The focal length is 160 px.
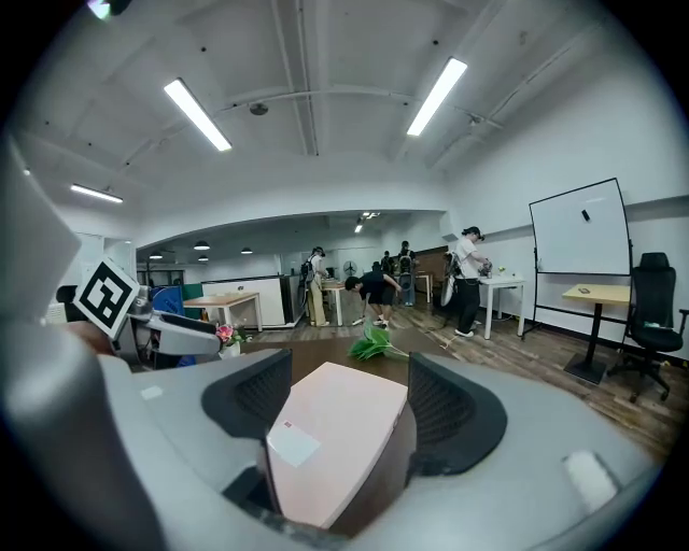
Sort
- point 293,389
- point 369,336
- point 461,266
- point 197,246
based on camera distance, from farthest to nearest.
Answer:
point 197,246 → point 461,266 → point 369,336 → point 293,389

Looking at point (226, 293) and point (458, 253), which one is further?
point (226, 293)

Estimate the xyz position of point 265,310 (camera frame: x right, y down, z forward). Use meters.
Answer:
(-1.528, 0.689, 2.784)

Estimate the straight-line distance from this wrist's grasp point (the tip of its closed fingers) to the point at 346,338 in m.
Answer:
0.620

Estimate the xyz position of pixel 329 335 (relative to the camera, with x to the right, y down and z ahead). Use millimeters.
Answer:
(-285, 988, 2486)

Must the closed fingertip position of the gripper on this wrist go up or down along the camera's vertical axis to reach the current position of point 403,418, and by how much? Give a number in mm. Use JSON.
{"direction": "down", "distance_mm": 240}

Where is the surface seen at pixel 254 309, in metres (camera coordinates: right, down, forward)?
(-1.733, 0.671, 2.742)

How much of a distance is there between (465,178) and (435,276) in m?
2.471

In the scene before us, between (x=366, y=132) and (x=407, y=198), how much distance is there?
1.432m

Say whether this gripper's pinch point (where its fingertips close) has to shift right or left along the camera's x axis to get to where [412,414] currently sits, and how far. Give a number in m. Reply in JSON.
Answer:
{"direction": "right", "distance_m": 0.140}

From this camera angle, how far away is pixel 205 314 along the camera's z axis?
7.933 feet

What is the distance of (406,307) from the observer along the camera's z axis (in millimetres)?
3688

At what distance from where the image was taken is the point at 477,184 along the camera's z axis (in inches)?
85.59

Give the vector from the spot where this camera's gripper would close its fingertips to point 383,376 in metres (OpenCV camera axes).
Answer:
(0.107, 0.234, 0.297)

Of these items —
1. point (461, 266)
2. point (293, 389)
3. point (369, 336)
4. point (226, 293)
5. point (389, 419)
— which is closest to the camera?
point (389, 419)

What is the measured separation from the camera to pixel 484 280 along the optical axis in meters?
1.790

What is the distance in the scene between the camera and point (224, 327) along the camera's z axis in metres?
0.486

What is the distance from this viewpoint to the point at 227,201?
269.0 cm

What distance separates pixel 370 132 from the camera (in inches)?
91.59

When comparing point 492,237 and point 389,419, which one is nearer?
point 389,419

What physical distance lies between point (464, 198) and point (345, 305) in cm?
382.4

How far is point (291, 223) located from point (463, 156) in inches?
196.32

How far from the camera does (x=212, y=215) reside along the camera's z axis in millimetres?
2680

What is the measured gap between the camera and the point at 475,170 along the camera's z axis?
213.7cm

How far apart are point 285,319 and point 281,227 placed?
133.30 inches

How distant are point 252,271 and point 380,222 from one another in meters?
4.591

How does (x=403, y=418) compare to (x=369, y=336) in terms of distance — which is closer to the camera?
(x=403, y=418)
